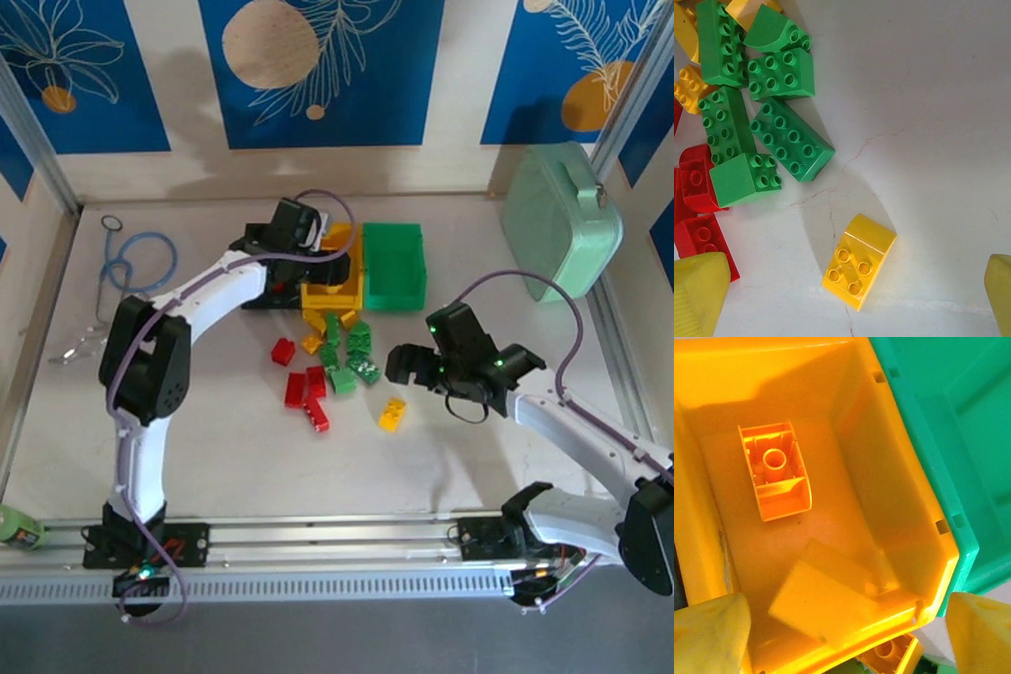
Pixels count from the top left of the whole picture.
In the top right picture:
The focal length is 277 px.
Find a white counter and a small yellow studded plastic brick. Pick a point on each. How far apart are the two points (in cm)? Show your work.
White counter: at (967, 140), depth ≈ 17.6 cm
Small yellow studded plastic brick: at (858, 261), depth ≈ 18.2 cm
Difference across the image ≈ 10.6 cm
Depth difference = 18.2 − 17.6 = 0.6 cm
Total distance = √(difference across the image² + depth difference²) = √(10.6² + 0.6²) = 10.6 cm
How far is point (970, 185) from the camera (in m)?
0.176
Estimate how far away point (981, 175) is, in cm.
17.4
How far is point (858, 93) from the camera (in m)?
0.203
